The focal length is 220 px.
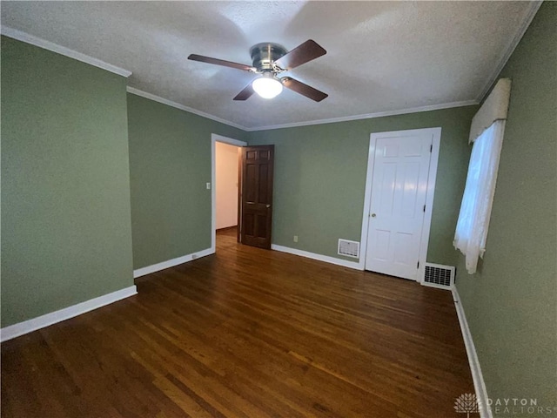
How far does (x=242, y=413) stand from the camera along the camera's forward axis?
1.31 metres

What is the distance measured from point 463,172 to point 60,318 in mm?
4732

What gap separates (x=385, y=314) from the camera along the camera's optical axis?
2.36 meters

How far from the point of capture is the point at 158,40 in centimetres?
174

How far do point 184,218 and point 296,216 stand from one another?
1972 mm

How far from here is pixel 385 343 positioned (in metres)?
1.93

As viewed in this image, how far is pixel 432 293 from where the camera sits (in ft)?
9.40

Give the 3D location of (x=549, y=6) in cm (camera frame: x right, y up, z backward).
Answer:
(141, 105, -113)

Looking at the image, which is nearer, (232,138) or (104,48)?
(104,48)

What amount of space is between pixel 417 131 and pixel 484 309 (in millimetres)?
2331

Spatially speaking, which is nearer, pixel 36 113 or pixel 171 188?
pixel 36 113

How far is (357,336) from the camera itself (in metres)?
2.00

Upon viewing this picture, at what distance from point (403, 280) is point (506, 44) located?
109 inches

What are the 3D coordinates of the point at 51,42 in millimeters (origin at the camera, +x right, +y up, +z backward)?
(-1875, 1378, -1804)

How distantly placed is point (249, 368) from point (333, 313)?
1.08 meters

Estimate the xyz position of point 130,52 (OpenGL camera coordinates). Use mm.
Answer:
(-1302, 1379, -1926)

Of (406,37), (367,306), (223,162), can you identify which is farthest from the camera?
(223,162)

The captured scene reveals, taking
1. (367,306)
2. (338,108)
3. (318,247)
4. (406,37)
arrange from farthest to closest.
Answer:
(318,247)
(338,108)
(367,306)
(406,37)

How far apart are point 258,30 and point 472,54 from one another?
1.71 meters

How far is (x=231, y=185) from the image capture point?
248 inches

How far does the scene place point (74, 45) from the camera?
72.7 inches

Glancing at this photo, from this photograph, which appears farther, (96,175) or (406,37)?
(96,175)

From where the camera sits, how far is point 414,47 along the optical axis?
1.69m
